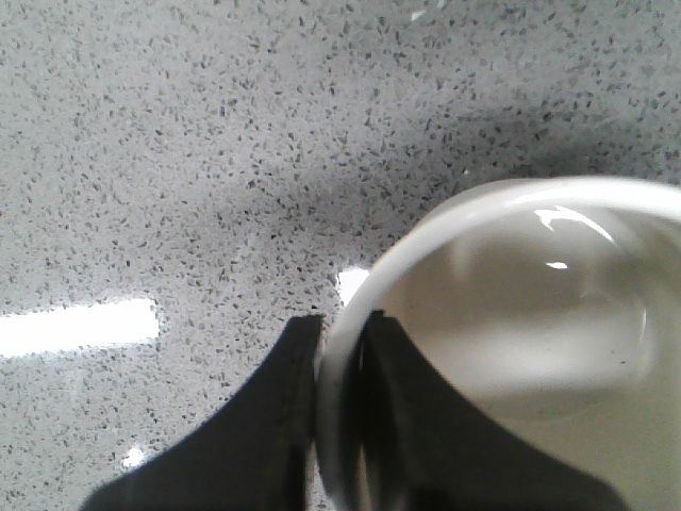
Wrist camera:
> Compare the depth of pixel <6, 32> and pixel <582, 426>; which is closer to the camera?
pixel <582, 426>
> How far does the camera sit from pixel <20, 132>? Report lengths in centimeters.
21.5
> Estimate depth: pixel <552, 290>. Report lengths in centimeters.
17.1
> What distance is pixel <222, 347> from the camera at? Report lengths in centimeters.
20.4
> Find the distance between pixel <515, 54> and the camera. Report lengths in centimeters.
16.6
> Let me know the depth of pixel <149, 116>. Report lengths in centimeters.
20.0
